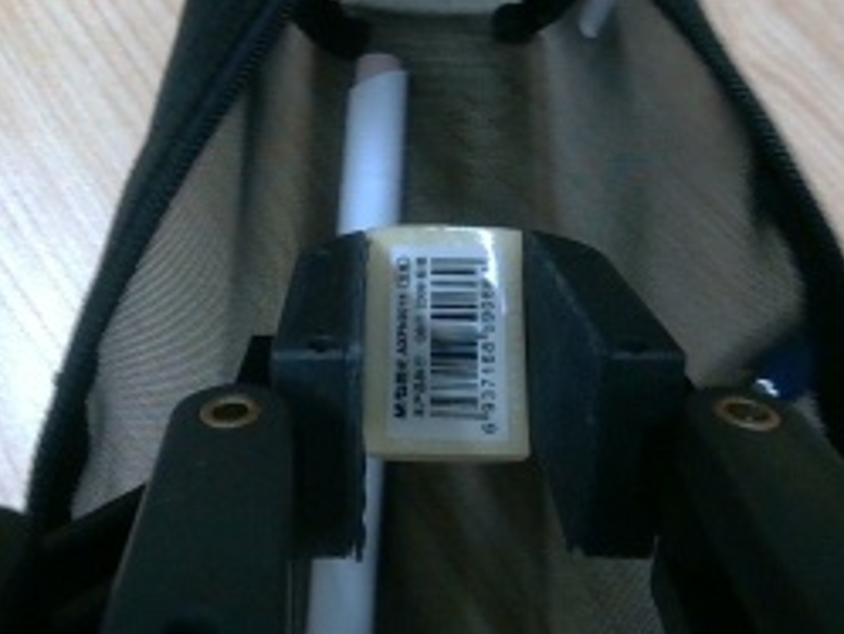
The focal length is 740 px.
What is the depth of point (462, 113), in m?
0.170
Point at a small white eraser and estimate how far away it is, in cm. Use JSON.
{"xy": [445, 350], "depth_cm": 10.3}
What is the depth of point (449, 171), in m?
0.167
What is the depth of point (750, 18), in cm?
17.5
